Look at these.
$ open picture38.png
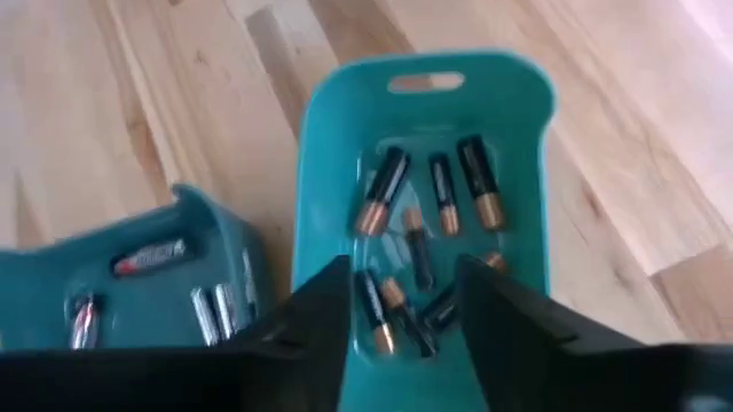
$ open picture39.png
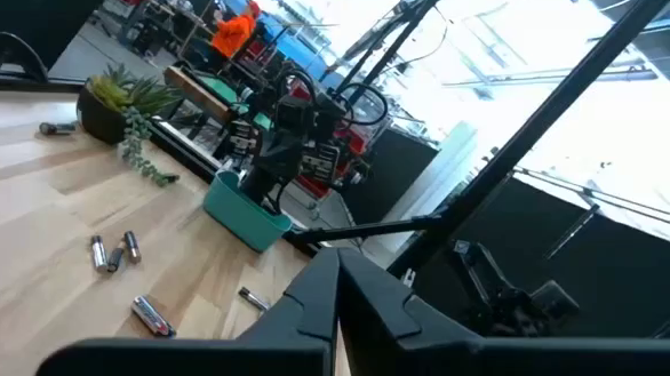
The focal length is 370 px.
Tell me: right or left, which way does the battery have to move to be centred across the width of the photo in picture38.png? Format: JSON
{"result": "right"}
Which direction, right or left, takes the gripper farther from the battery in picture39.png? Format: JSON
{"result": "right"}
